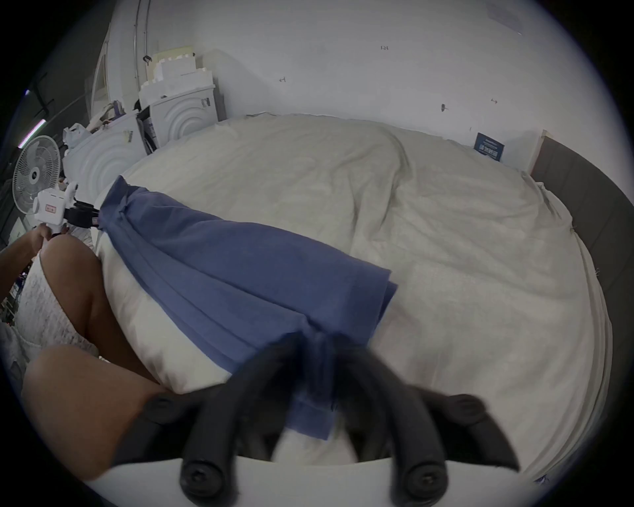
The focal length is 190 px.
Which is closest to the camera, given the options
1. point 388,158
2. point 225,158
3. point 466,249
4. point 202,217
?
point 466,249

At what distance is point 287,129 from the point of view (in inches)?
22.42

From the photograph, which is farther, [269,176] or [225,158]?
[225,158]

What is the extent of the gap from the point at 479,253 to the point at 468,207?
11.4 cm

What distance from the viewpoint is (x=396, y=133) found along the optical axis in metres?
0.560

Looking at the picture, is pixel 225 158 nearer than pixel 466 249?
No

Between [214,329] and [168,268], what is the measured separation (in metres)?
0.101

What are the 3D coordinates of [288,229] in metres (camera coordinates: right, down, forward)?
(-0.033, -0.029, 0.219)

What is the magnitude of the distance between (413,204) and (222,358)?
11.64 inches

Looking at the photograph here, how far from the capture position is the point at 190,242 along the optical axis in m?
0.191

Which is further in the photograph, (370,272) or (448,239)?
(448,239)

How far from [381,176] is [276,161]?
21.2 centimetres

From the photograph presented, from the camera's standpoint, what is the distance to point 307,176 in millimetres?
303

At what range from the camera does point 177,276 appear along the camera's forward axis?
0.550 ft

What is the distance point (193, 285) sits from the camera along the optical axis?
161 millimetres

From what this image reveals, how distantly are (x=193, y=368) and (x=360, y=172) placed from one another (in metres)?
0.361

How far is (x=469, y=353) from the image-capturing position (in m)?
0.114

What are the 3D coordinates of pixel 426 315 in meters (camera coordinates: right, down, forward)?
(0.096, 0.054, 0.142)

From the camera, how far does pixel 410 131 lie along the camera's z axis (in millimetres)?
680

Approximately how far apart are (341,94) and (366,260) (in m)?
1.125

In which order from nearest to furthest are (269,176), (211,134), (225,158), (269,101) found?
1. (269,176)
2. (225,158)
3. (211,134)
4. (269,101)

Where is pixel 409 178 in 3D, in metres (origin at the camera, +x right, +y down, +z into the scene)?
(0.170, -0.138, 0.300)

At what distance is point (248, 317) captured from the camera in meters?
0.143
